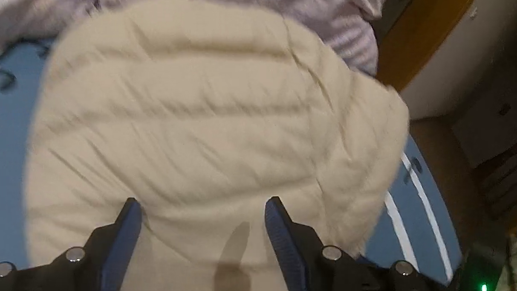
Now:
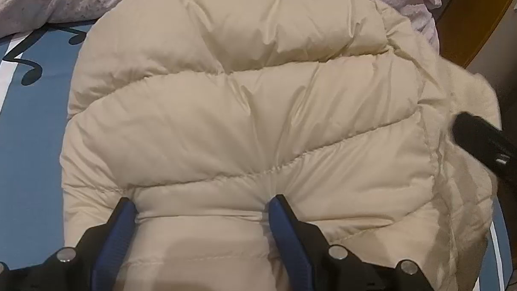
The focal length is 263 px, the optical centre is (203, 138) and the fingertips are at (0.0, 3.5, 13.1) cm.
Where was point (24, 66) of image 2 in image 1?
[0, 75]
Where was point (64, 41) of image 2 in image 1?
[33, 54]
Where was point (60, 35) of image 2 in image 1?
[29, 49]
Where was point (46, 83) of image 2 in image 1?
[20, 91]
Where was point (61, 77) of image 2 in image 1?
[32, 87]
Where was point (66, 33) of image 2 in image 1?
[34, 47]
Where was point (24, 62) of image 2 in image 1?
[0, 72]
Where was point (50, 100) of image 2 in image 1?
[25, 107]
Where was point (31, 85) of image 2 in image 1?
[7, 92]
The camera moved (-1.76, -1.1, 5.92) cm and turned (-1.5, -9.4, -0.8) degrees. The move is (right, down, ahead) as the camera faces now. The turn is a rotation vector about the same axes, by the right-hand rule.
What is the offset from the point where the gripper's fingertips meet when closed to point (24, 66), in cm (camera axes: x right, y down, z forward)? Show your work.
In image 1: (0, 75)
Lens distortion: too large to triangulate
Depth by eye ≈ 22.6 cm
Right of the camera ≈ -19.2 cm
Down from the camera ≈ -7.8 cm
From the fingertips = (right, down, depth) - fingertips = (-19.2, -7.8, 22.6) - (0.0, 3.5, 13.1) = (-19.2, -11.3, 9.5) cm
Is that point where the fingertips would close? no
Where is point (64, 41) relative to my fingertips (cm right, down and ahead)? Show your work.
In image 1: (33, 54)
Lens distortion: too large to triangulate
Depth by eye ≈ 25.4 cm
Right of the camera ≈ -16.0 cm
Down from the camera ≈ -11.1 cm
From the fingertips = (right, down, depth) - fingertips = (-16.0, -11.1, 25.4) - (0.0, 3.5, 13.1) = (-16.0, -14.6, 12.3) cm
Is that point where the fingertips would close? no
